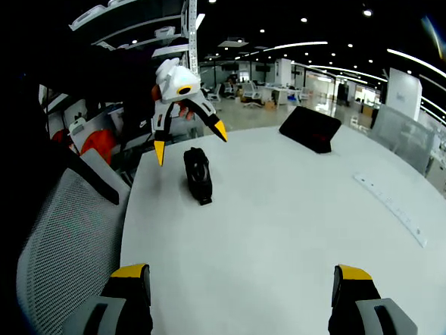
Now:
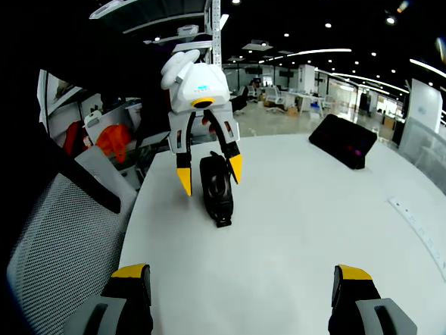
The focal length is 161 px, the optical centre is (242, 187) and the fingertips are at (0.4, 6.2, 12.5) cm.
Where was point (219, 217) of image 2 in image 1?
[202, 197]
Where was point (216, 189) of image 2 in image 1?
[198, 174]
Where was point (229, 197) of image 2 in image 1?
[208, 179]
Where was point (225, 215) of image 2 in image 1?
[206, 195]
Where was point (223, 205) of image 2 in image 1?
[205, 187]
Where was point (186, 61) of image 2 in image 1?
[172, 65]
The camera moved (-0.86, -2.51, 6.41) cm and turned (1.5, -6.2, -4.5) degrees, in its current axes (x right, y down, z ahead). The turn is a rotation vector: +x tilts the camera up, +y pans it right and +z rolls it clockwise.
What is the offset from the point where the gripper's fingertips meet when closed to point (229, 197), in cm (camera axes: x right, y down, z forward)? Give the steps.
In image 1: (208, 179)
Lens distortion: too large to triangulate
Depth by eye ≈ 24.7 cm
Right of the camera = (x − centre x) × depth / focal length = (229 − 242) × 24.7 / 161 = -2.0 cm
Down from the camera = (y − centre y) × depth / focal length = (197 − 187) × 24.7 / 161 = 1.5 cm
Offset = (right, down, depth) − fingertips = (-2.0, 1.5, 24.7) − (0.4, 6.2, 12.5) = (-2.4, -4.7, 12.2) cm
Would closing now pinch that exact spot? no
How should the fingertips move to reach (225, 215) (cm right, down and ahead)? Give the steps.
In image 1: (206, 195)
Lens distortion: small
Corrected for the turn = (206, 195) rotated by (-1.5, 6.2, 4.5) degrees = (223, 197)
Shift in y = 197 − 215 = -18 px
Pixels from centre = 197 − 187 = 10 px
Depth = (focal length × move down − pixels from centre × move ahead) / shift = (161 × (-2.51) − 10 × 6.41) / (-18) = (-404.11 − 64.1) / (-18) = -468.21 / (-18) = 26.0 cm
Right of the camera ≈ -2.7 cm
Down from the camera ≈ 4.7 cm
Offset = (right, down, depth) − fingertips = (-2.7, 4.7, 26.0) − (0.4, 6.2, 12.5) = (-3.1, -1.5, 13.5) cm
Would closing now pinch that exact spot? no
